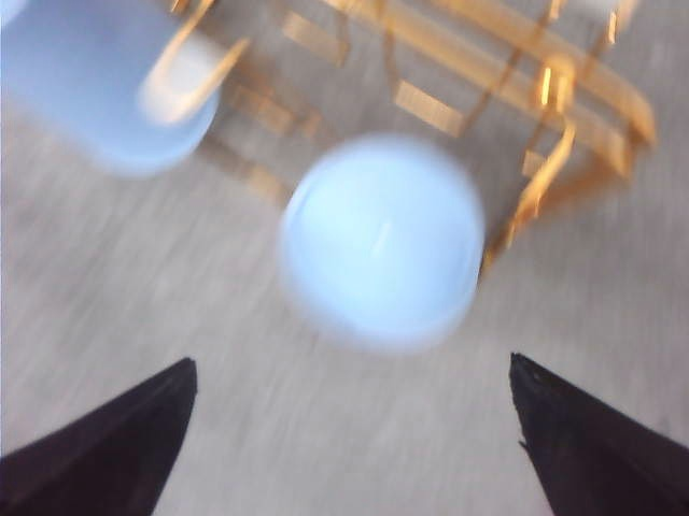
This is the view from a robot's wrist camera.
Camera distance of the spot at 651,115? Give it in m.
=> 0.267
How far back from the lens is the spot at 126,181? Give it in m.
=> 0.301
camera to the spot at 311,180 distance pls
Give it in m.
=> 0.141
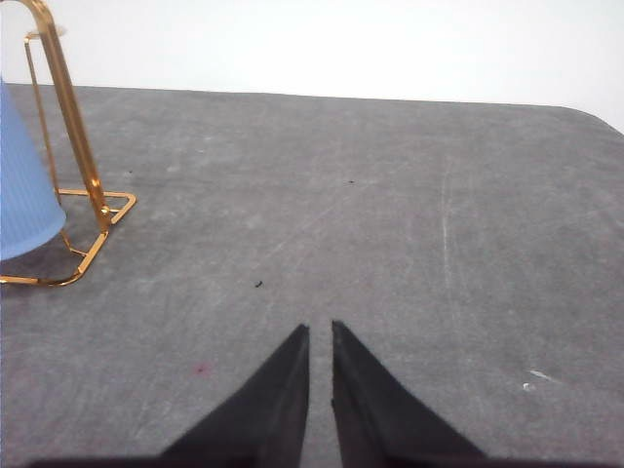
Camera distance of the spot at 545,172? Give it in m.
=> 0.489
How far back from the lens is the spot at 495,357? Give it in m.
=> 0.266
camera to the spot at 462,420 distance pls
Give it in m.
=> 0.230
